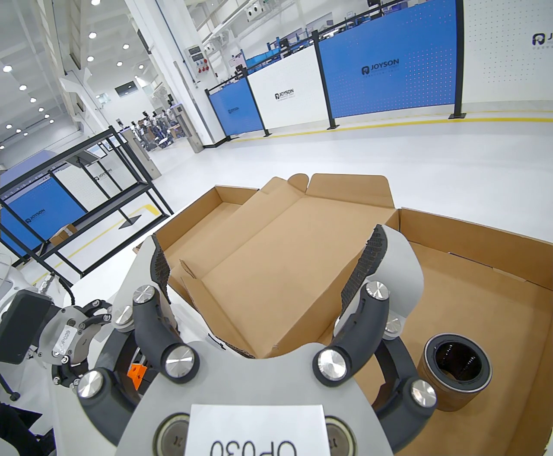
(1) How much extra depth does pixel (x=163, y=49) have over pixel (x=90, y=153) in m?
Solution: 1.18 metres
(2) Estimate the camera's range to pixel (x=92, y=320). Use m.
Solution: 0.28 metres
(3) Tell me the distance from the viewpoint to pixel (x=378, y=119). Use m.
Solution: 2.41 metres
